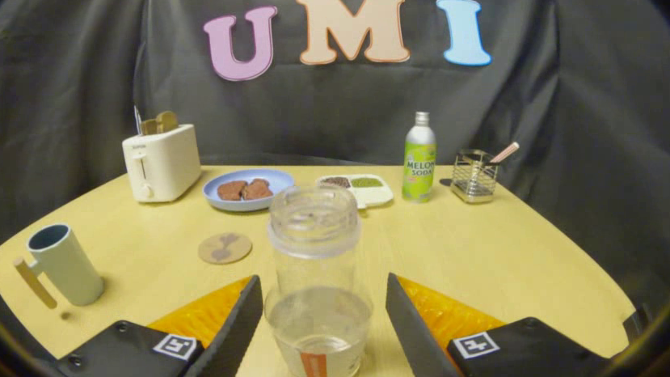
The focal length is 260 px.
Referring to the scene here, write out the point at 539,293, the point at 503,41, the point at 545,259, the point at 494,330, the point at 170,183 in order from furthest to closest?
the point at 503,41, the point at 170,183, the point at 545,259, the point at 539,293, the point at 494,330

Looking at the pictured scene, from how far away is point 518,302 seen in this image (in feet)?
0.78

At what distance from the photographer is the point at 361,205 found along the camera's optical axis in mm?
483

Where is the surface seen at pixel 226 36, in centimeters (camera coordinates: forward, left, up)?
(74.0, 39.0, 62.2)

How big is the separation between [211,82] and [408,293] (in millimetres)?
996

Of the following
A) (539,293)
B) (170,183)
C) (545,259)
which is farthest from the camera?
(170,183)

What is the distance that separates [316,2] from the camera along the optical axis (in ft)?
2.15

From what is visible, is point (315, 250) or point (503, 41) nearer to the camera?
point (315, 250)

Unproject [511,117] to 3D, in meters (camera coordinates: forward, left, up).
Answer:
(0.675, -0.564, 0.249)

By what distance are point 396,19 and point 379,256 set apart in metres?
0.78

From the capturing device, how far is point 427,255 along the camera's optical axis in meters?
0.35

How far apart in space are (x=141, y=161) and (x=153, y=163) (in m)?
0.03

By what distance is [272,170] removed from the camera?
62.2 cm

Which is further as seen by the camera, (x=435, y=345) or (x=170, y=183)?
(x=170, y=183)

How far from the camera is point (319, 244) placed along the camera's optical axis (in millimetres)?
102

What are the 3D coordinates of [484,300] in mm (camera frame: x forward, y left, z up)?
(256, -180, -158)

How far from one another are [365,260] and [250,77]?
0.79m

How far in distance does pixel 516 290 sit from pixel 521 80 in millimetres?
745

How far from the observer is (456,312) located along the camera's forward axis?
9.8 cm

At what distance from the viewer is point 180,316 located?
0.09 meters

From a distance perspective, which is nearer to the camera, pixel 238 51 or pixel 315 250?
pixel 315 250

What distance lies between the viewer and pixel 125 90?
76.6cm

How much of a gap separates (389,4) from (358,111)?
17.10 inches
